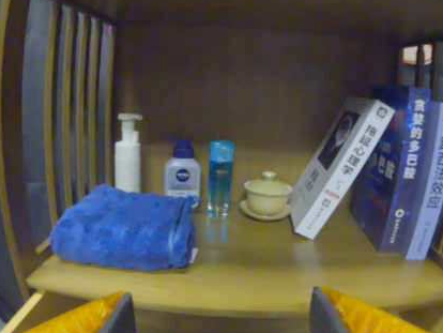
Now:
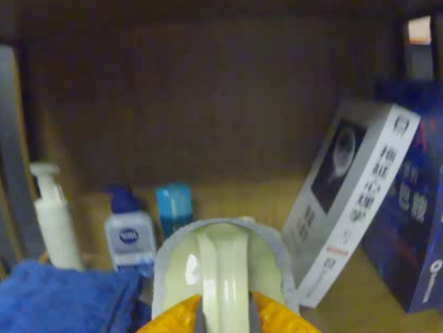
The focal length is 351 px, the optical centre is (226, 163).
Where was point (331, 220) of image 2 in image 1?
[329, 173]
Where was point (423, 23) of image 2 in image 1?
[412, 50]
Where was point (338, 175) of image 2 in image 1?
[337, 145]
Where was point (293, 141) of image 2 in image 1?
[310, 123]
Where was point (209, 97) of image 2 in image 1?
[253, 84]
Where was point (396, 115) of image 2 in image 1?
[378, 106]
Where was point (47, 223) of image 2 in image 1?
[122, 158]
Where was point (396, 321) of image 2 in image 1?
[370, 255]
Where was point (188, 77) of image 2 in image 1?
[241, 68]
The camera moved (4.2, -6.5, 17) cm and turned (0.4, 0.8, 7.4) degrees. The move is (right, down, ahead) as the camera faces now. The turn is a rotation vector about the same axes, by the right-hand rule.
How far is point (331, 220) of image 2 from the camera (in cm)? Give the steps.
Same point in image 1: (329, 173)
Lens distortion: too large to triangulate
Depth by eye ~ 33.2 cm
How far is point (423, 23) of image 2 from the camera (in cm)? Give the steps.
Same point in image 1: (412, 50)
Lens distortion: too large to triangulate
Depth by eye ~ 37.4 cm
